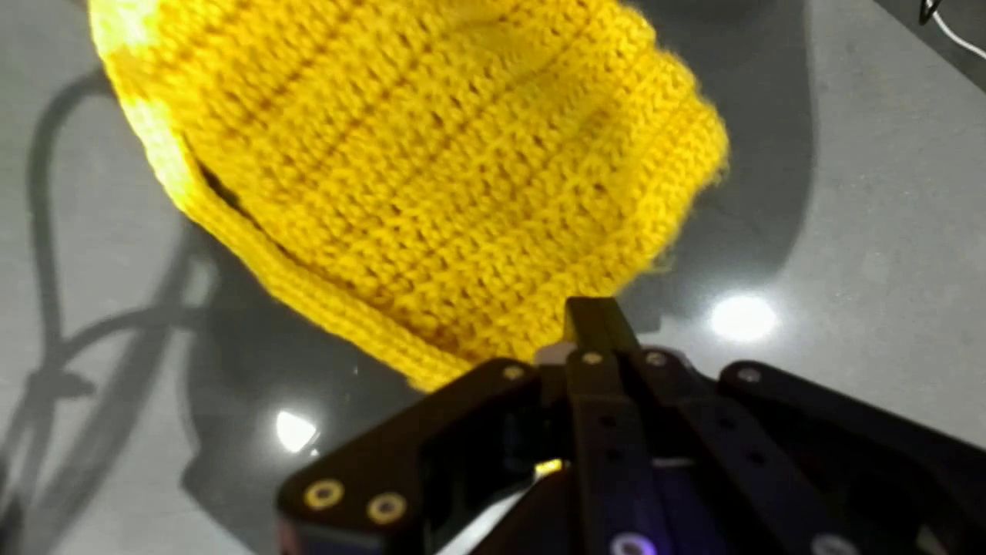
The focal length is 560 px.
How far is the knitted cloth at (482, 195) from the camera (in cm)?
19.0
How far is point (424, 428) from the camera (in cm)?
10.1
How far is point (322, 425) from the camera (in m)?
0.210
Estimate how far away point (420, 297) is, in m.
0.185
